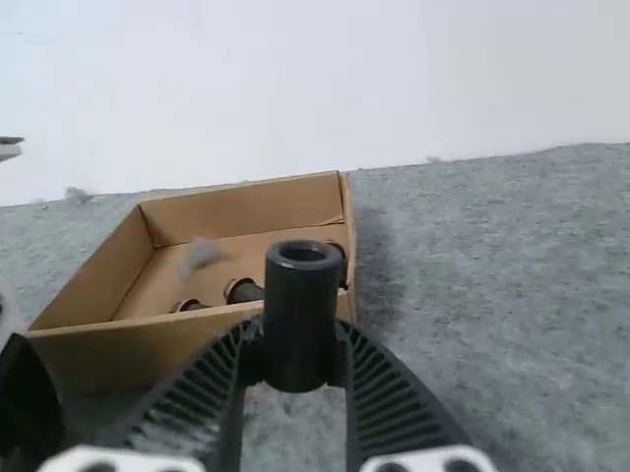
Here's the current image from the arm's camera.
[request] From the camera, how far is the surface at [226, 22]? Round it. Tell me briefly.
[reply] The depth of the surface at [226, 22] is 40 cm.
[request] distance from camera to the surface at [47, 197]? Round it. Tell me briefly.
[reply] The range from the camera to the surface at [47, 197] is 55 cm.
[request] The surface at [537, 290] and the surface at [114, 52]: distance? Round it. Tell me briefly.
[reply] The distance separating the surface at [537, 290] and the surface at [114, 52] is roughly 43 cm.
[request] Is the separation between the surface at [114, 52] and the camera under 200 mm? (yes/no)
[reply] no
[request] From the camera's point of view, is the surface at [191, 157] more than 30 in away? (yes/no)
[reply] no
